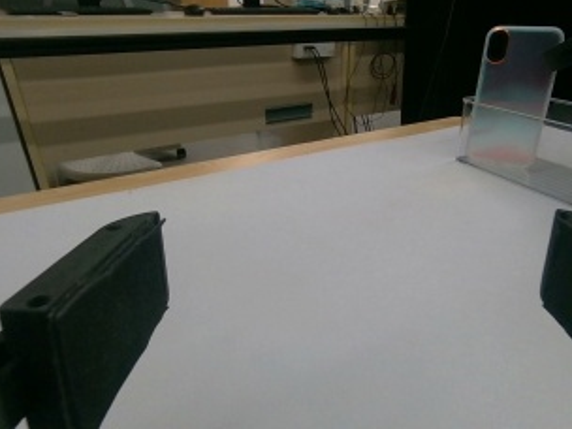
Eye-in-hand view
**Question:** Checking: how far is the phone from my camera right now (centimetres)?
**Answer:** 43.0

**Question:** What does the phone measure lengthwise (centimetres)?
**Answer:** 14.4

